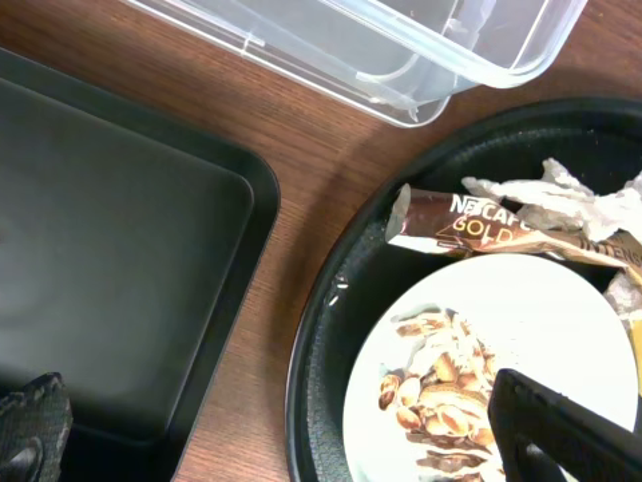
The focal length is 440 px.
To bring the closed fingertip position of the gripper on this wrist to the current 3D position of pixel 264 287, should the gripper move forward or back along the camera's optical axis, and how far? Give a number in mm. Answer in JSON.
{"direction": "forward", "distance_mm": 161}

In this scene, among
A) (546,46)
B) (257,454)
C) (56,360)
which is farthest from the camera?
(257,454)

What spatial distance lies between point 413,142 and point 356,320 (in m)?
0.114

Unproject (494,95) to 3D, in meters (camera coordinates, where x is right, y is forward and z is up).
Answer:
(0.108, 0.281, 0.091)

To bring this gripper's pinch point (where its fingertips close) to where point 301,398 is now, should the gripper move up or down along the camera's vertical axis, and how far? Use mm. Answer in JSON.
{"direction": "down", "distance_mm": 58}

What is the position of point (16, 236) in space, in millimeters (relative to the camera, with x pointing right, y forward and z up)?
(-165, 221, 3)

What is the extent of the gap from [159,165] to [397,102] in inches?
5.66

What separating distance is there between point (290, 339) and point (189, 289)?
6.7cm

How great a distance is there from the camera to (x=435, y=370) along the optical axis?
0.270 metres

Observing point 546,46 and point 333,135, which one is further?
point 333,135

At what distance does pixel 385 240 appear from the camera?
263mm

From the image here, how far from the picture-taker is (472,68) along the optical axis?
0.160 metres

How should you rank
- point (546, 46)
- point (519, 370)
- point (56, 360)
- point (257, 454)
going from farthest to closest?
point (519, 370) > point (257, 454) > point (56, 360) > point (546, 46)

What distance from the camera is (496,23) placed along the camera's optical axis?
0.222m

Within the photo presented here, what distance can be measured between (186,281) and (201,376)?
5.4cm

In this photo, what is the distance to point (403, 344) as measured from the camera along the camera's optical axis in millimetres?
269

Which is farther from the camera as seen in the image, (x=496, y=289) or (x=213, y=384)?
(x=496, y=289)

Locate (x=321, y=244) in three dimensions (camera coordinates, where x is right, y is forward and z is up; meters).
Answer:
(0.000, 0.262, -0.002)

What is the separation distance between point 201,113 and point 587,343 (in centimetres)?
28.2

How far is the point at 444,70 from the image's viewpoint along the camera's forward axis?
0.634ft

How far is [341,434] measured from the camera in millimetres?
266

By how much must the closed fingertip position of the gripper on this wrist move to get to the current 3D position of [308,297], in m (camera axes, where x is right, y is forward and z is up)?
(0.002, 0.152, 0.002)

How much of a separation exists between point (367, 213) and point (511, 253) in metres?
0.088

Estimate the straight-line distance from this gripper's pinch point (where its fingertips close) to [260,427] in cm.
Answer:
18.6

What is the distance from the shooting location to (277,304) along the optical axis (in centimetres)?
25.8

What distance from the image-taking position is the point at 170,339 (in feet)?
0.797
